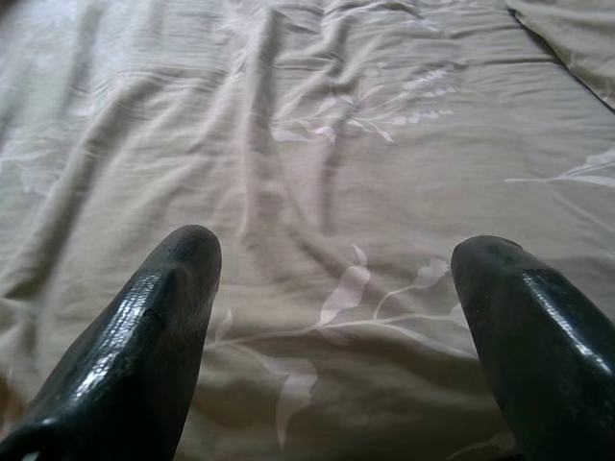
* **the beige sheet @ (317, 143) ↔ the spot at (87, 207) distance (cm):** 21
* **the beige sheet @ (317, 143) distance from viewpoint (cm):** 37
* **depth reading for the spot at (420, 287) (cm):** 28
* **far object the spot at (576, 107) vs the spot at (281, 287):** spot at (576, 107)
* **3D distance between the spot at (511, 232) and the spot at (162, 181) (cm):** 29
